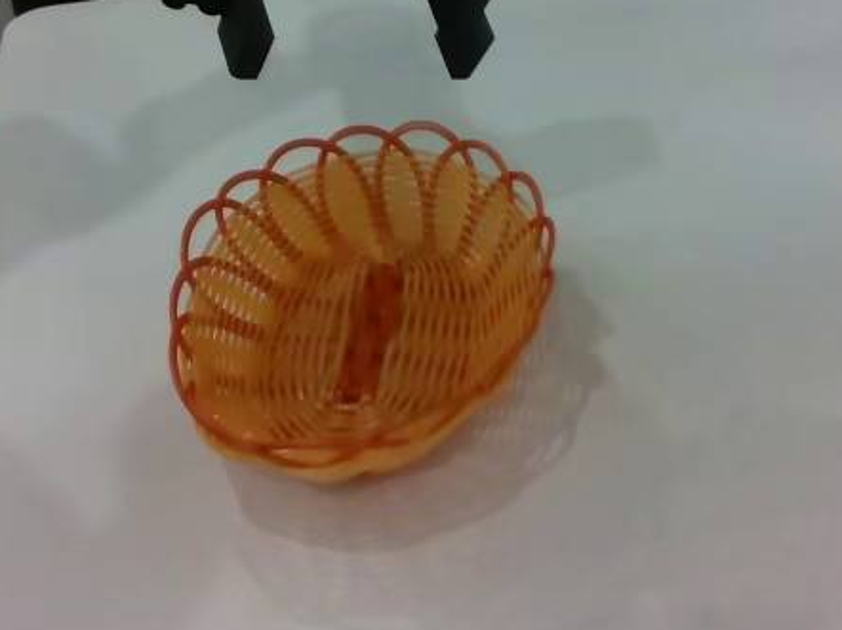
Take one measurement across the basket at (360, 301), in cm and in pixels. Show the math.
Real size ≈ 15.4 cm
Edge pixels: (172, 301), (545, 301)
Size in pixels = 545 − 172 = 373 px
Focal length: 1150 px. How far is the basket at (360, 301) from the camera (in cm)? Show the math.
Depth = focal length × real size / size in pixels = 1150 × 15.4 / 373 = 47.5 cm
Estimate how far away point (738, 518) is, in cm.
39.1
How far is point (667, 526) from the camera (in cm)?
39.0
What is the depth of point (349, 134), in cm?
55.6
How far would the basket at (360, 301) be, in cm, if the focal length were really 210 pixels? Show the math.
Depth = focal length × real size / size in pixels = 210 × 15.4 / 373 = 8.7 cm
